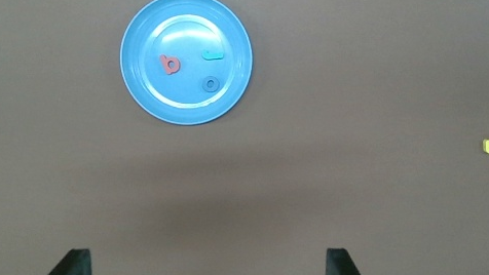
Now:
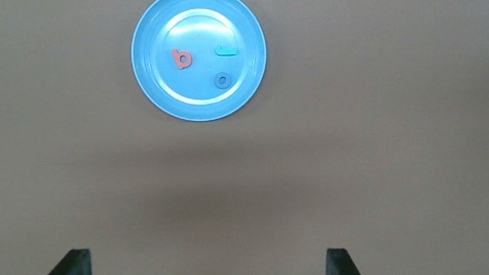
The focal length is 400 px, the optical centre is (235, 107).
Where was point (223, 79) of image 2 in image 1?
[211, 83]
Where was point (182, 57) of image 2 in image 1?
[170, 63]
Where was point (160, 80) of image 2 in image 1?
[149, 86]
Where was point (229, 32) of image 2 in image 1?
[215, 36]
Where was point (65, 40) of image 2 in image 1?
[55, 50]
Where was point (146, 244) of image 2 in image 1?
[141, 248]
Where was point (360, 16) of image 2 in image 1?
[343, 16]
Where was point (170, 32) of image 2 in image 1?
[157, 38]
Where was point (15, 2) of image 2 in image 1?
[6, 15]
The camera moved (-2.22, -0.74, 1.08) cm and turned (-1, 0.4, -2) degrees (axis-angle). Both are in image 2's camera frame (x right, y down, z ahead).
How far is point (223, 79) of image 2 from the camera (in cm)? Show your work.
In image 1: (211, 83)
Lens distortion: small
With the camera's turn undone = (211, 83) rotated by (1, -0.4, 2) degrees = (209, 75)
Disparity in x = 209 - 223 = -14 px
Pixels from centre = 209 - 235 = -26 px
Depth = (focal length * move right - pixels from centre * move ahead) / disparity = (400 * (-2.22) - (-26) * 1.08) / (-14) = (-888 - (-28.08)) / (-14) = -859.92 / (-14) = 61.4 cm
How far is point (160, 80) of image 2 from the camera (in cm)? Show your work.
In image 1: (149, 86)
Lens distortion: small
With the camera's turn undone = (149, 86) rotated by (1, -0.4, 2) degrees = (147, 76)
Disparity in x = 147 - 160 = -13 px
Pixels from centre = 147 - 235 = -88 px
Depth = (focal length * move right - pixels from centre * move ahead) / disparity = (400 * (-2.22) - (-88) * 1.08) / (-13) = (-888 - (-95.04)) / (-13) = -792.96 / (-13) = 61.0 cm
